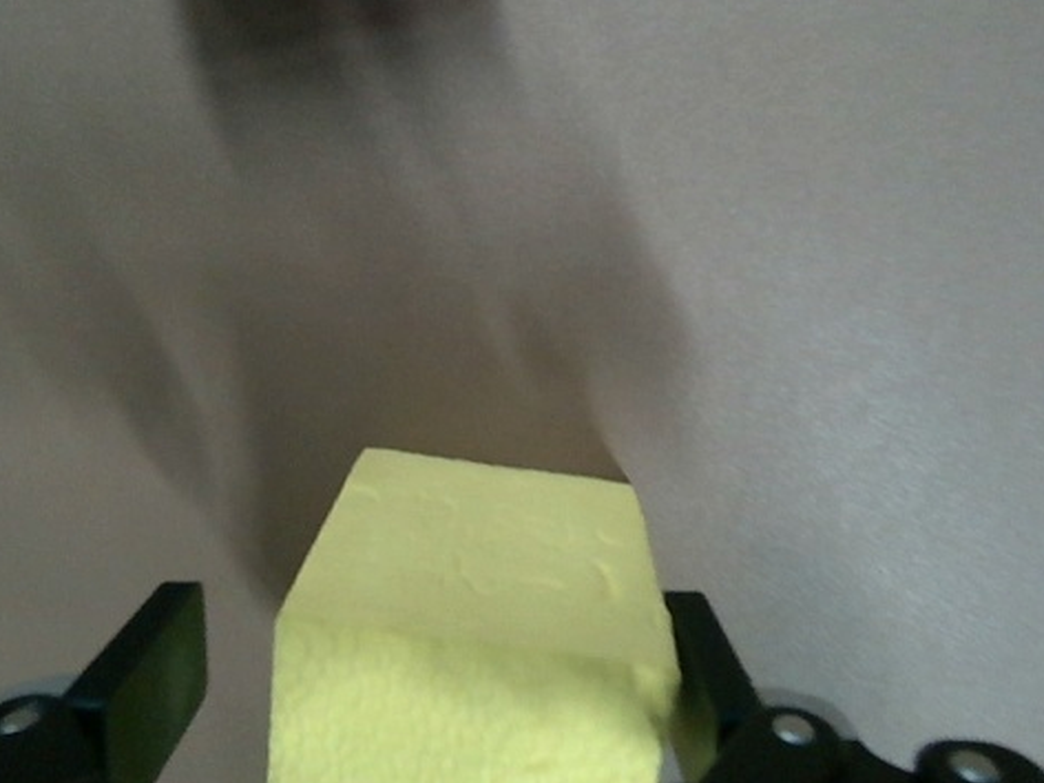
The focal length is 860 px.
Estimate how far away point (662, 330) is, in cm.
17.2
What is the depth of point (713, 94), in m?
0.160
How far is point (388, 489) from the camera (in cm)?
16.5
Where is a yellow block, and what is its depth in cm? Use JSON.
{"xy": [476, 662], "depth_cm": 12.0}
